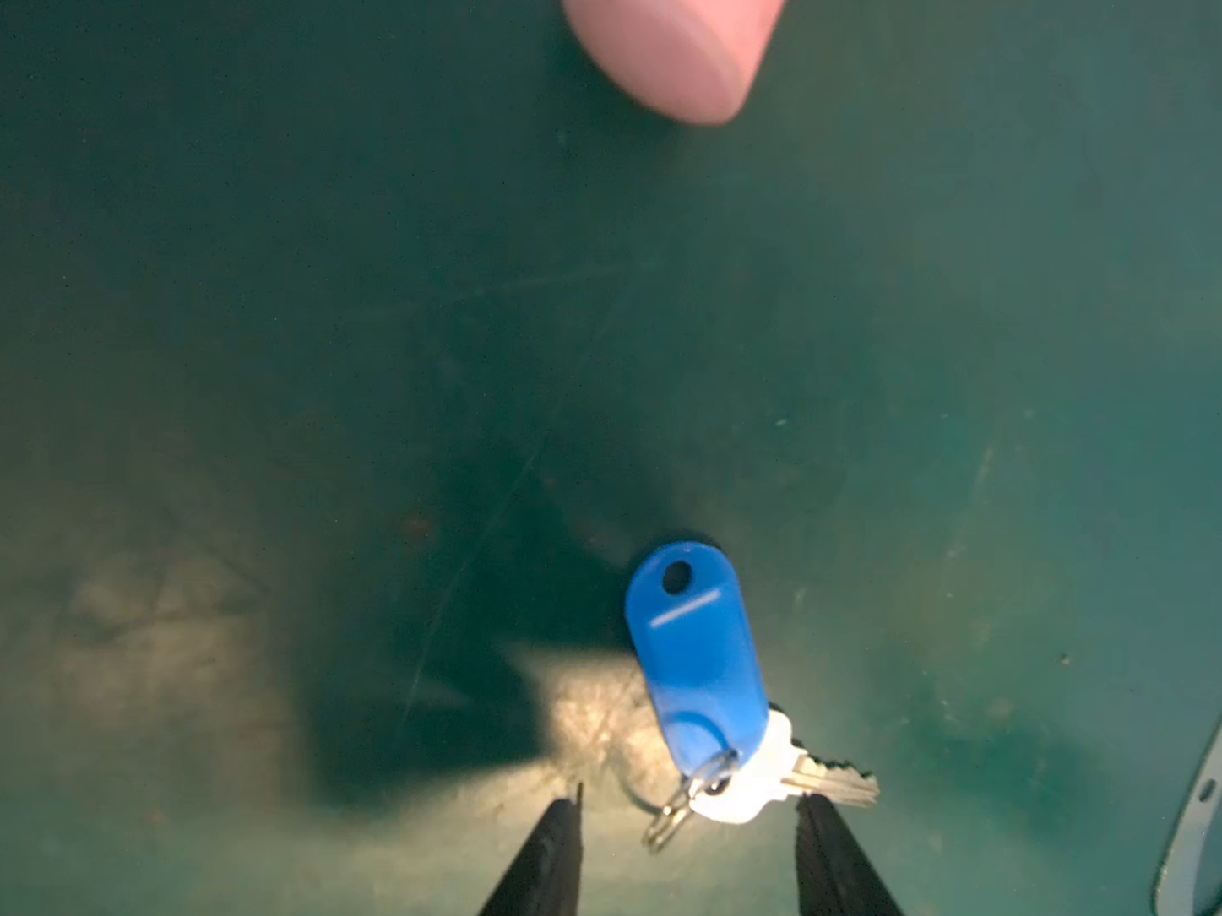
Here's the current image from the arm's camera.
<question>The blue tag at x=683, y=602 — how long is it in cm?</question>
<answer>around 3.8 cm</answer>
